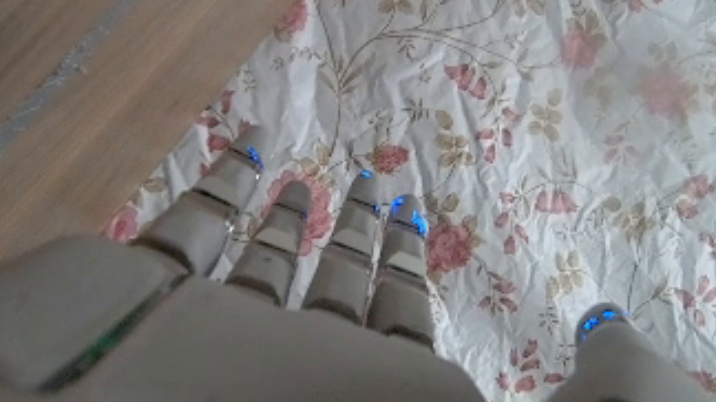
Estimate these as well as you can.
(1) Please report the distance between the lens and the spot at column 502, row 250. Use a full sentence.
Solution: From the lens, the spot at column 502, row 250 is about 56.8 centimetres away.
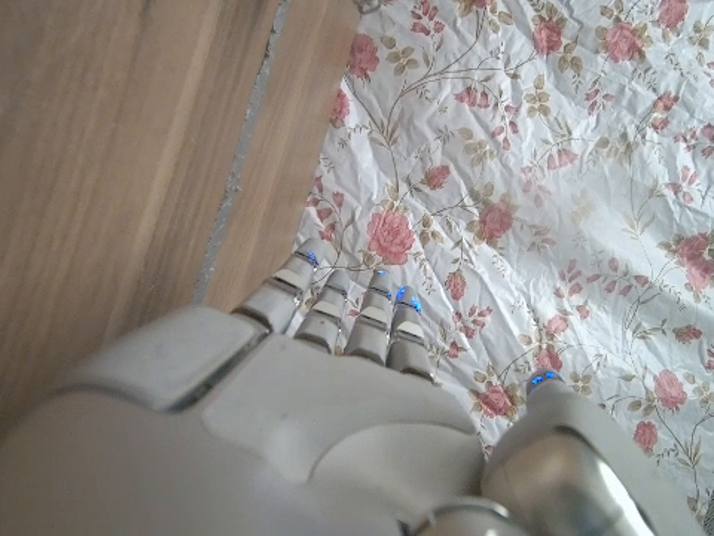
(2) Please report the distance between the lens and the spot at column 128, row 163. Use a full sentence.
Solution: From the lens, the spot at column 128, row 163 is about 17.0 centimetres away.
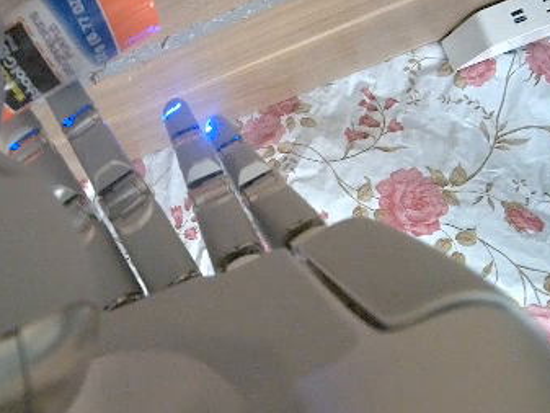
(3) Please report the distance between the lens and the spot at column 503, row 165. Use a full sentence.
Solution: From the lens, the spot at column 503, row 165 is about 53.9 centimetres away.
